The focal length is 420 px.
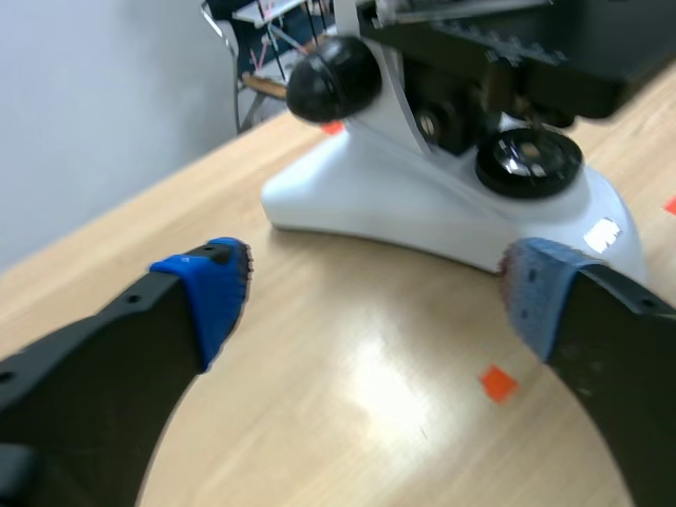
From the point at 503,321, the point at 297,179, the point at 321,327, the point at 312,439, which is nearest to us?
the point at 312,439

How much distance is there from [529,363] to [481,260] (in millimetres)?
76

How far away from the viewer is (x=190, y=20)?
1237 mm

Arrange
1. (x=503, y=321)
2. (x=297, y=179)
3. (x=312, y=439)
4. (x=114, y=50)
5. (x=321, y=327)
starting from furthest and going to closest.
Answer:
(x=114, y=50) > (x=297, y=179) > (x=321, y=327) > (x=503, y=321) > (x=312, y=439)

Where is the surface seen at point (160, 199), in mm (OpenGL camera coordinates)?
(-197, 67, -449)

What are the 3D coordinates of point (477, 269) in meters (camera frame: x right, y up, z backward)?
(0.105, -0.007, -0.320)

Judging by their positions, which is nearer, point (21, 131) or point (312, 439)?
point (312, 439)

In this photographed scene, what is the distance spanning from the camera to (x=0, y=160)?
1005mm

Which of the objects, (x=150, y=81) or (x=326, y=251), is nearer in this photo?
(x=326, y=251)

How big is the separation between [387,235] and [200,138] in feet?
4.05

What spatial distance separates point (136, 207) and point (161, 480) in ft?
0.95

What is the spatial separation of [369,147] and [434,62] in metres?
0.14

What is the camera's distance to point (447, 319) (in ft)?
0.98

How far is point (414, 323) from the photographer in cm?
30.2

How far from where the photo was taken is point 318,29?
1.27 m

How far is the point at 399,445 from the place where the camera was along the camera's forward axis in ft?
0.83

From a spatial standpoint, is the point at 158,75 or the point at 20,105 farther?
the point at 158,75

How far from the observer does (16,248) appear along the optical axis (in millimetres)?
1079

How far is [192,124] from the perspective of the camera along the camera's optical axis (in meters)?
1.36

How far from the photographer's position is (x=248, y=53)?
119.9cm

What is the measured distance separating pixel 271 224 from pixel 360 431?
208 millimetres

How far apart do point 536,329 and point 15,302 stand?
1.490 feet

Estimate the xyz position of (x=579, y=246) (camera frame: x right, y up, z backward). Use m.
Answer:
(0.144, 0.009, -0.250)
